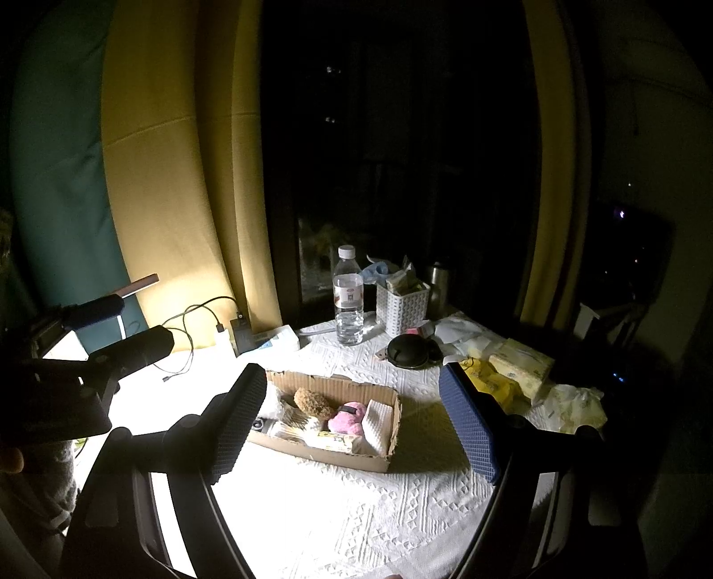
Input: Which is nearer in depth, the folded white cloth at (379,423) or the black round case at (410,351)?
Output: folded white cloth
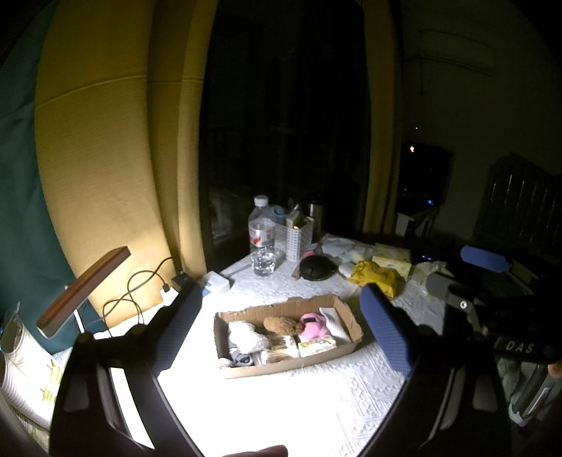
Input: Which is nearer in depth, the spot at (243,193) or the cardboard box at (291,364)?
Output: cardboard box at (291,364)
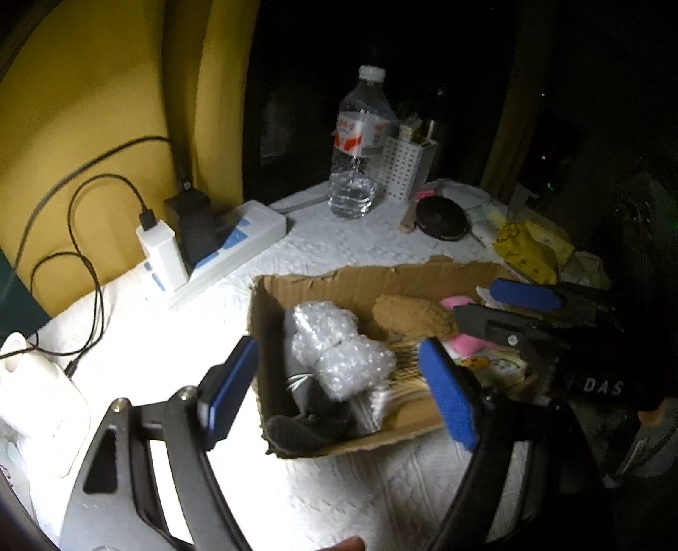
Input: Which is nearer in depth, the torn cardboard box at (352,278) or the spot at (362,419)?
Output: spot at (362,419)
